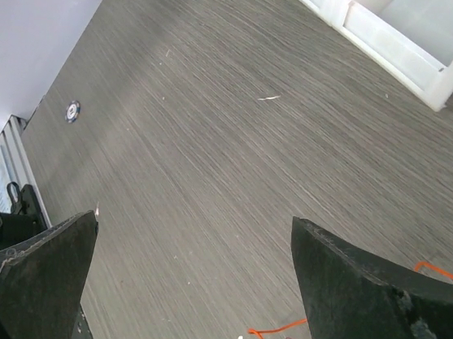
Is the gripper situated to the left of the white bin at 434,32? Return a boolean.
True
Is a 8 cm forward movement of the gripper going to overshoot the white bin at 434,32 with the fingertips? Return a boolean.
False
